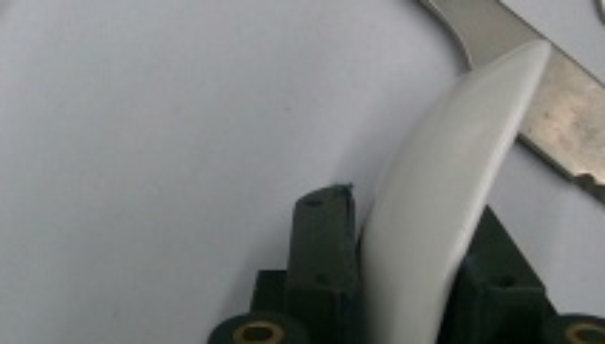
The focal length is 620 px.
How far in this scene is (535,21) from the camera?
0.430ft

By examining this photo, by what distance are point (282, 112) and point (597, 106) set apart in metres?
0.063

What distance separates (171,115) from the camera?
4.98 inches

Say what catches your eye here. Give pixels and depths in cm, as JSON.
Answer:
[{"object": "white spoon", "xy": [441, 211], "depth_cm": 8.7}]

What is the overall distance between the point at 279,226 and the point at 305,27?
0.146ft

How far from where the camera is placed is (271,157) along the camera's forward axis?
0.400ft

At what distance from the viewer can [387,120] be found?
12.4 centimetres

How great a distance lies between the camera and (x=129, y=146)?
0.407 ft

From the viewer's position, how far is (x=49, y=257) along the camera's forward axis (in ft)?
0.381

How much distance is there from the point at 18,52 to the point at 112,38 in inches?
0.78

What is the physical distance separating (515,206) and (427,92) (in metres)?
0.029

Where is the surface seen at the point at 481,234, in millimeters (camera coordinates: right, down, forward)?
(26, 9, 87)

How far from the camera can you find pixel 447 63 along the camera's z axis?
0.420 ft

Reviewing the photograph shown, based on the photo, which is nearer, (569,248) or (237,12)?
(569,248)

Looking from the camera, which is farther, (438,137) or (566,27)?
(566,27)

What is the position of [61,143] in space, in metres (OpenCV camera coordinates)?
(-0.048, -0.006, 0.125)

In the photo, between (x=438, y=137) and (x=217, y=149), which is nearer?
(x=438, y=137)

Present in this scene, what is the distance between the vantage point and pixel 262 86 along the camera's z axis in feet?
0.420
